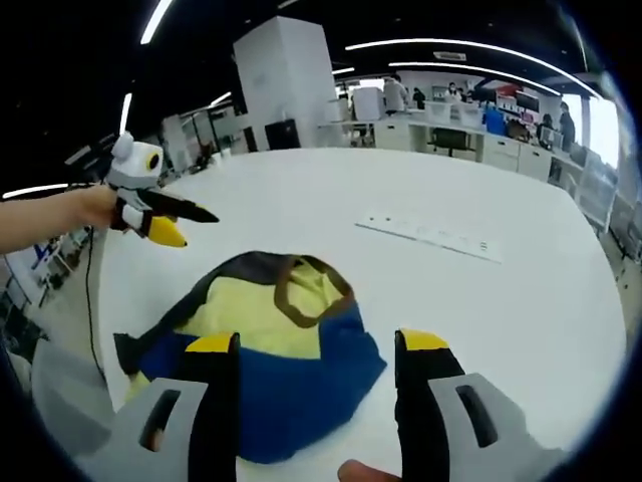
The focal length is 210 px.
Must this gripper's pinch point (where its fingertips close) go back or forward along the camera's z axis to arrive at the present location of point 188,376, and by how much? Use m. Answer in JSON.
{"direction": "back", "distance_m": 0.066}

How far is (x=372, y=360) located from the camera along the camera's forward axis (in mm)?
186

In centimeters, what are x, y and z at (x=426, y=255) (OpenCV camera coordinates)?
(17.6, 2.3, 30.9)

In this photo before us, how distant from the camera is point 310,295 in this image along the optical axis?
286 mm

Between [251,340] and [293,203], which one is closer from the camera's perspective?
[251,340]

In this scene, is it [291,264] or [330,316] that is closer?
[330,316]

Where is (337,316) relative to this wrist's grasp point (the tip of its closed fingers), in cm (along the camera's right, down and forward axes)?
(1.2, 3.0, 10.2)

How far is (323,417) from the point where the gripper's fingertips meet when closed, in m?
0.11

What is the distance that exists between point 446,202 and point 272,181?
0.57 m

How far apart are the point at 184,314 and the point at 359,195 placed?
0.46m

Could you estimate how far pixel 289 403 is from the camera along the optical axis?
163 mm

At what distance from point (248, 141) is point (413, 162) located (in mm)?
3294

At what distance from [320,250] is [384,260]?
112mm

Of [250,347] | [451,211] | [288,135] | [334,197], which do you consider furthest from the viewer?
[288,135]

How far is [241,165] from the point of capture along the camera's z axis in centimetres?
112.0

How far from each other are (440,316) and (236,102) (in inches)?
152.77

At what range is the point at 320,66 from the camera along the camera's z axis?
237.8 centimetres

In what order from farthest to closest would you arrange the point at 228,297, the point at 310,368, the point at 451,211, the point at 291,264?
the point at 451,211
the point at 291,264
the point at 228,297
the point at 310,368

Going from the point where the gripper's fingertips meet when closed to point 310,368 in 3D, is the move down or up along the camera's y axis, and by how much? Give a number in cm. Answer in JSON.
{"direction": "down", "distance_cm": 7.6}

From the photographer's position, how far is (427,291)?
25.5 cm

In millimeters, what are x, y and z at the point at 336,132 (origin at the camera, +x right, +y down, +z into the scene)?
(303, -1685, 2964)

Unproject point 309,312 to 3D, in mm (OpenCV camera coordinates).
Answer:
(-10, 92, 263)

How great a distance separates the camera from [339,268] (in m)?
0.33

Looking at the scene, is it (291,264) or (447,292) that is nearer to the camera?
(447,292)

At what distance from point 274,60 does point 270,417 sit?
3253mm

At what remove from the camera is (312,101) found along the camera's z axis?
248.4 cm

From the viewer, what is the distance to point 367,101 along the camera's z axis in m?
1.90
